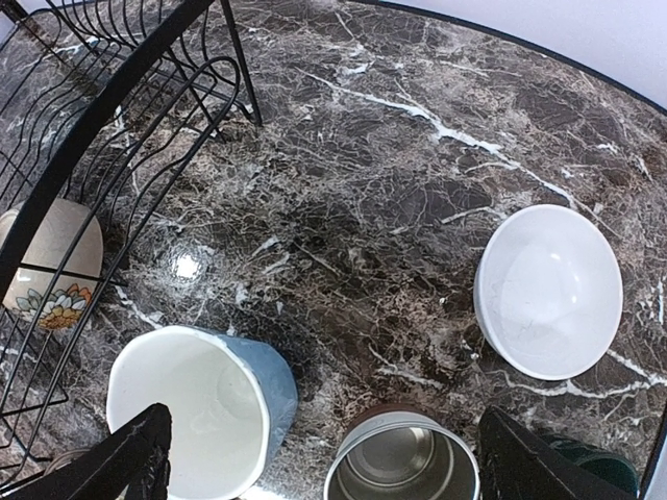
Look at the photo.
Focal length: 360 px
Wiping the photo from its left edge toward its right edge, which gets reached sooner, the light blue ceramic mug seen at x=227, y=388 or the dark green mug seen at x=589, y=457?
Answer: the light blue ceramic mug
For 'the gripper does not have the dark green mug seen at x=589, y=457 on its ___ side' to be accurate in the camera view, which word goes in the blank, left or right?
Answer: left
To stretch a string straight from the camera to one object, which needs the longer string, the light blue ceramic mug seen at x=227, y=388 or the dark green mug seen at x=589, y=457?
Answer: the light blue ceramic mug
